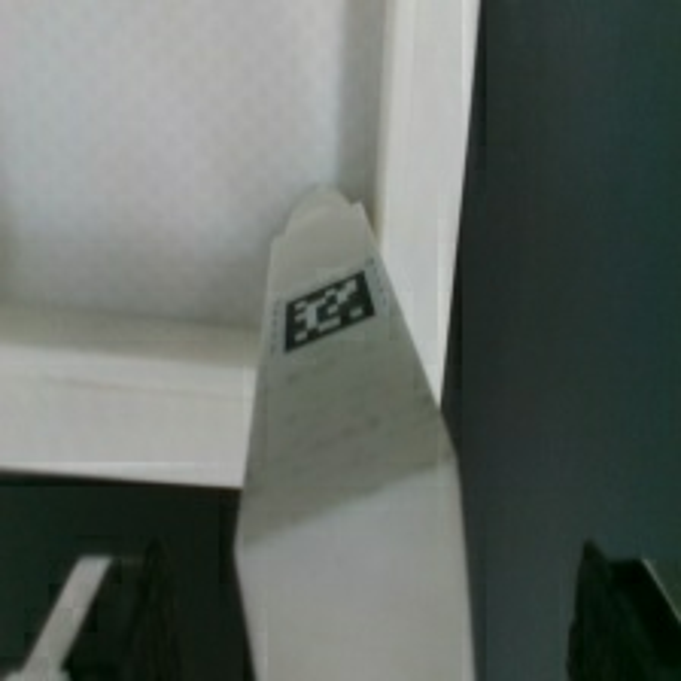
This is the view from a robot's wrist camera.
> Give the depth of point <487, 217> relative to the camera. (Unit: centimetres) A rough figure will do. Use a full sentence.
Point <487, 217> lies at roughly 20 centimetres from the camera.
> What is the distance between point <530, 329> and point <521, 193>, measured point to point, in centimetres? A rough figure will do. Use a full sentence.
From point <530, 329> to point <521, 193> it is 4 centimetres.
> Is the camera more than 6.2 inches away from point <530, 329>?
Yep.
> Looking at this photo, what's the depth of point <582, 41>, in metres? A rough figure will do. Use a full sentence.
The depth of point <582, 41> is 0.19 metres.
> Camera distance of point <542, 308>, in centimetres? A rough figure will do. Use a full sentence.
The depth of point <542, 308> is 21 centimetres.
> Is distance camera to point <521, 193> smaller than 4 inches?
Nope.
